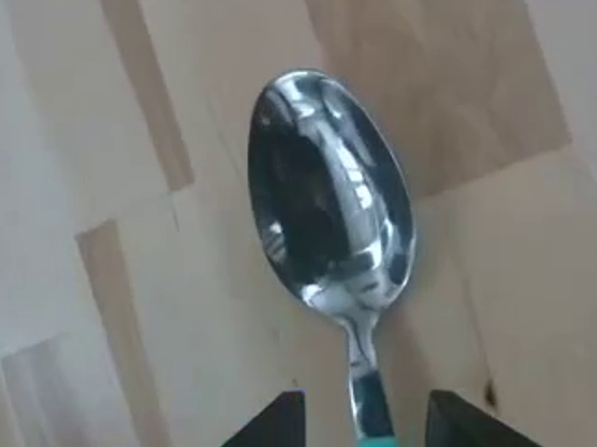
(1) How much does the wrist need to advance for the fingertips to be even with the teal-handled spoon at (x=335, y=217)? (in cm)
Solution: 3.8
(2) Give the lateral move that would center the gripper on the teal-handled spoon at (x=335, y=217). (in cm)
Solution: 0.5 to the left
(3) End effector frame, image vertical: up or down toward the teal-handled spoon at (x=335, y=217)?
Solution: up
